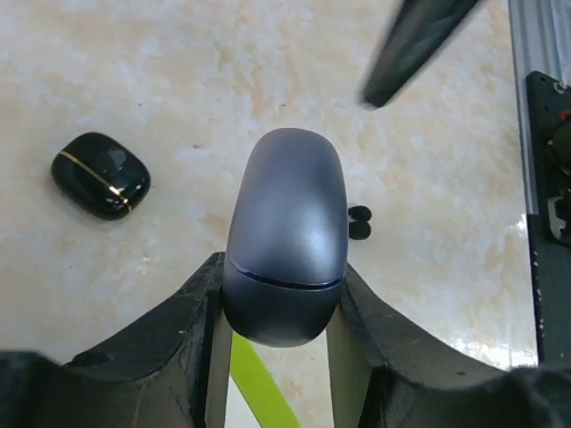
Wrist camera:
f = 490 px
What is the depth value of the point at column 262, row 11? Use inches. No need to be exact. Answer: Its depth is about 16 inches.
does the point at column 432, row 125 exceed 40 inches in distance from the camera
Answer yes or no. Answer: no
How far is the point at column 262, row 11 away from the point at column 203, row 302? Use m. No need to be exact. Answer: The distance is about 0.36 meters.
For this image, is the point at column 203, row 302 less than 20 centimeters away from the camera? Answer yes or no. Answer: yes
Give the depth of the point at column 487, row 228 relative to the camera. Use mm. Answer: Around 424 millimeters.
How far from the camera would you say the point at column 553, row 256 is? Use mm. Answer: It's 440 millimeters away.
